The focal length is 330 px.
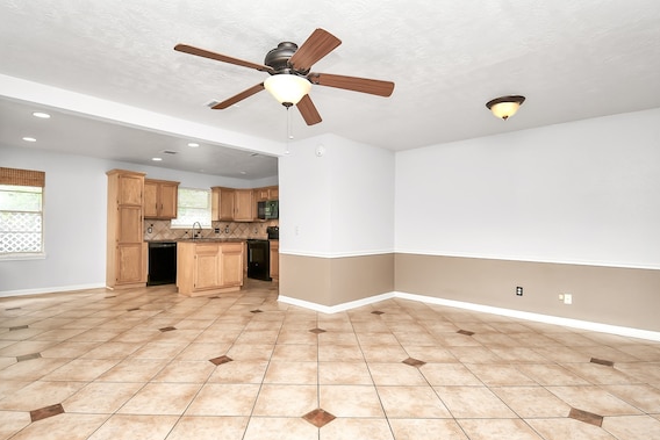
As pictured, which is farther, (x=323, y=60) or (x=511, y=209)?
(x=511, y=209)

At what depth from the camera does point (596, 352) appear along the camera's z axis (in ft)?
10.5

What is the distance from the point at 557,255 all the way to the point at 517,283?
584 millimetres

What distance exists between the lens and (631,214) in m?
3.83

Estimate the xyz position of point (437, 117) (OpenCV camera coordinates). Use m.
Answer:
(1.27, -1.22, 4.01)

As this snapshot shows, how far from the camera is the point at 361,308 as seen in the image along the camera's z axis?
4.80 metres

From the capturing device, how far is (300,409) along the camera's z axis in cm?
204

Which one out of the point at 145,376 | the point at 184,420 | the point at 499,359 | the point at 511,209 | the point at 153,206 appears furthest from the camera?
the point at 153,206

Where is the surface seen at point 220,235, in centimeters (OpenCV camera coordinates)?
(-278, 39, 811)

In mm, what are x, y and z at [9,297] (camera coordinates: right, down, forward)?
(-5222, 1270, 5057)

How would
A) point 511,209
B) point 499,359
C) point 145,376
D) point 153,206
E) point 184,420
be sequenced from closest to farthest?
point 184,420 < point 145,376 < point 499,359 < point 511,209 < point 153,206

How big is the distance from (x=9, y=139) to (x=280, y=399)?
5.93 meters

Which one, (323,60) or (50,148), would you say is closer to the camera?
(323,60)

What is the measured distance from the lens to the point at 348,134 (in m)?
4.57

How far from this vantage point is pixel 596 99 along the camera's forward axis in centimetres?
349

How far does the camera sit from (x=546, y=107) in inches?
146

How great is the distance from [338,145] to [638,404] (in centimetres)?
384

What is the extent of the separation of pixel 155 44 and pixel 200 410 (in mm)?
2555

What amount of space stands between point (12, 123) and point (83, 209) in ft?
7.06

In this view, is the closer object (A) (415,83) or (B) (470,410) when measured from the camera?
(B) (470,410)

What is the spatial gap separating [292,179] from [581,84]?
11.5 ft

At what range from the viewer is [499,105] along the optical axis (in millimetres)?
3363

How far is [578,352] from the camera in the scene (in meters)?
3.20
